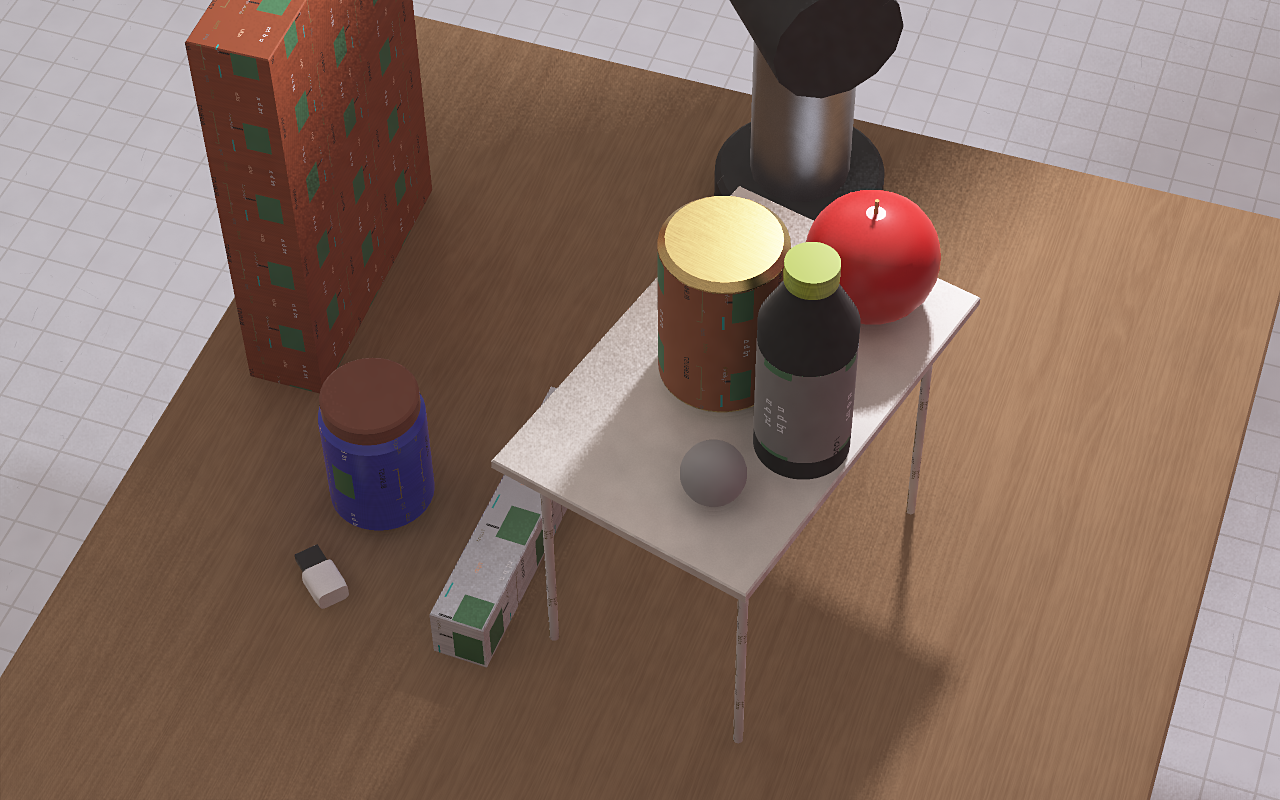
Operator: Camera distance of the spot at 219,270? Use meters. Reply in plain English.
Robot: 2.86 metres.
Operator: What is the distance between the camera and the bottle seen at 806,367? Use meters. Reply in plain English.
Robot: It's roughly 1.36 metres from the lens.
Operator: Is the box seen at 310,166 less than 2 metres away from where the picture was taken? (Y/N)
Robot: Y
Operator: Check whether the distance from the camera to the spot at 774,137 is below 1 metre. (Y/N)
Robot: N
